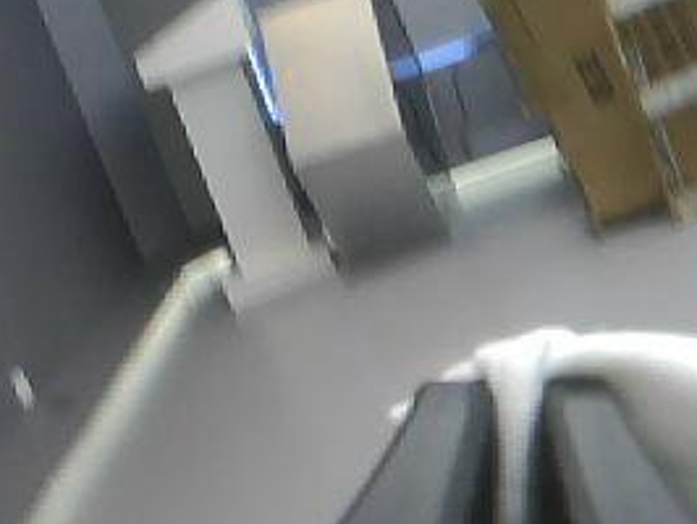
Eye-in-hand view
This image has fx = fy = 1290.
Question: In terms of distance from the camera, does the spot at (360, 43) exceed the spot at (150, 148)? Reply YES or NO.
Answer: NO

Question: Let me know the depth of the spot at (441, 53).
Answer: ~18.4 feet

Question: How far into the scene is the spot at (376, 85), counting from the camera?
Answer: ~16.6 feet

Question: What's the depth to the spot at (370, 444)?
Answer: ~11.5 feet

